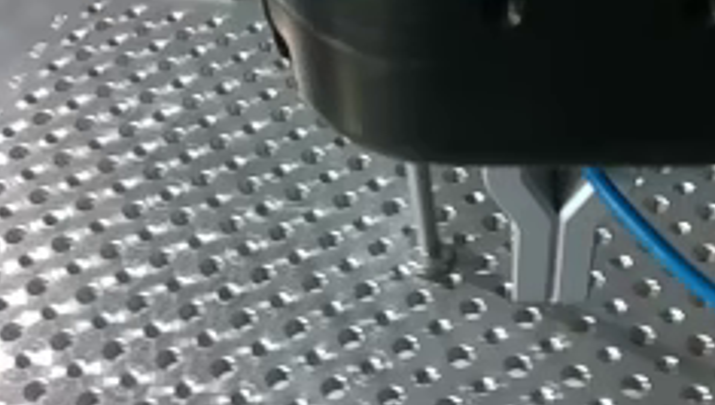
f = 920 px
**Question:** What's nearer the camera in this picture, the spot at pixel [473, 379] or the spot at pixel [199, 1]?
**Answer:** spot at pixel [473, 379]

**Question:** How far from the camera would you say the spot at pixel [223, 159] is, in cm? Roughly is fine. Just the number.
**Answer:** 39

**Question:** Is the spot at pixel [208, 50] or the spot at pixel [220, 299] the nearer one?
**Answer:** spot at pixel [220, 299]

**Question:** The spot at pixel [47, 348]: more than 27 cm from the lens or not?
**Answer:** yes

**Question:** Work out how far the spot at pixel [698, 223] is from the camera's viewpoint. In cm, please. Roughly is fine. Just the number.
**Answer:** 34

